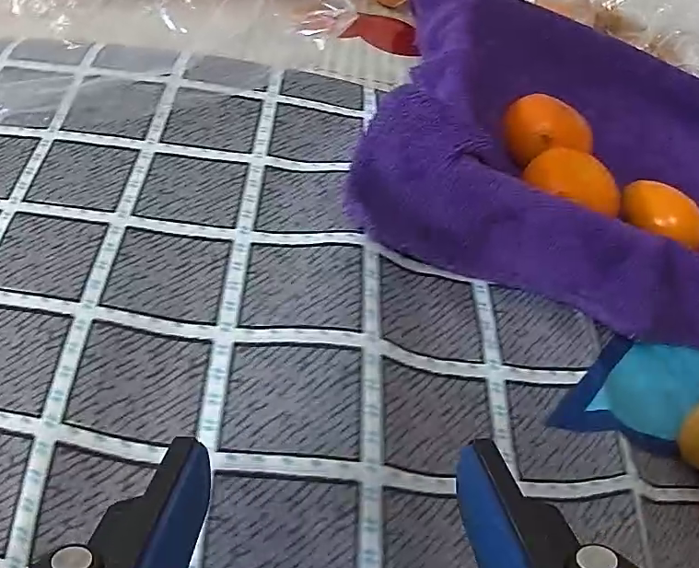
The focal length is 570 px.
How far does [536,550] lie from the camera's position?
75 millimetres

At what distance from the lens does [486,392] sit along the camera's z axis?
0.548ft

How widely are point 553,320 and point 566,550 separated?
0.399ft

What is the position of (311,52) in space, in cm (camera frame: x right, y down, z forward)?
(-1.9, -12.3, 28.4)

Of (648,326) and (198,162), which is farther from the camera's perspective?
(198,162)

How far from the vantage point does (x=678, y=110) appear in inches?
12.48

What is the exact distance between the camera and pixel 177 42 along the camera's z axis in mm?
235

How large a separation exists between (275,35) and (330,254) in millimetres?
126

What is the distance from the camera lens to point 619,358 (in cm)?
18.3

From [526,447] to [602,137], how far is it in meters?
0.197

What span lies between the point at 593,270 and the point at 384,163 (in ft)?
0.262

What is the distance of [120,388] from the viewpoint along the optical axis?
14.2 centimetres

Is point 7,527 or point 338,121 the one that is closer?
point 7,527

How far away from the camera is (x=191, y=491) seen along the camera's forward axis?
9.5 centimetres

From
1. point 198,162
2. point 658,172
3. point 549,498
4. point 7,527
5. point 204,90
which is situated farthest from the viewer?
point 658,172

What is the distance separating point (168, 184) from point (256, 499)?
0.383ft

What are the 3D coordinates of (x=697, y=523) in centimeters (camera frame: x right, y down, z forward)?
(11.4, 7.6, 14.8)

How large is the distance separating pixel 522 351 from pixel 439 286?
0.035m

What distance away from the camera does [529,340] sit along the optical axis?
18.2 centimetres

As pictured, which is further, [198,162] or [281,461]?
[198,162]

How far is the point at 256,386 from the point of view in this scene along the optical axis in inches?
5.90

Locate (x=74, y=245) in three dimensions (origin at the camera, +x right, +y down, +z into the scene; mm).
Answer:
(-89, -13, 168)

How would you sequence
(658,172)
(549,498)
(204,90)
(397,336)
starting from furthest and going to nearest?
(658,172)
(204,90)
(397,336)
(549,498)
